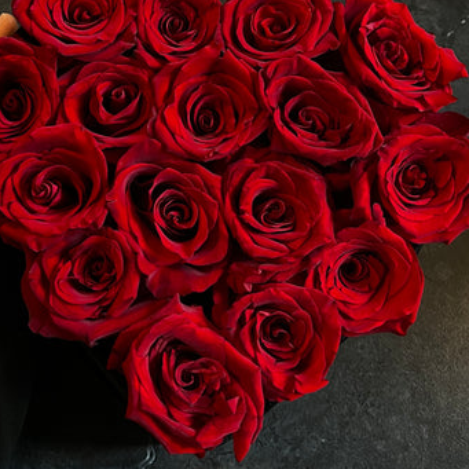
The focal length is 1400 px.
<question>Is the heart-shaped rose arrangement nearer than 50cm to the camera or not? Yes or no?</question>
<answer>no</answer>
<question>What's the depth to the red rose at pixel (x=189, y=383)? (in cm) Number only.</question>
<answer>59.9</answer>
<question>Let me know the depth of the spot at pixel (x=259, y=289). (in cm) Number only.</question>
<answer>61.6</answer>
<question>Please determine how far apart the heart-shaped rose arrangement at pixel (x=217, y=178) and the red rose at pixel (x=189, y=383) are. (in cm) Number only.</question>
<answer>9.2</answer>
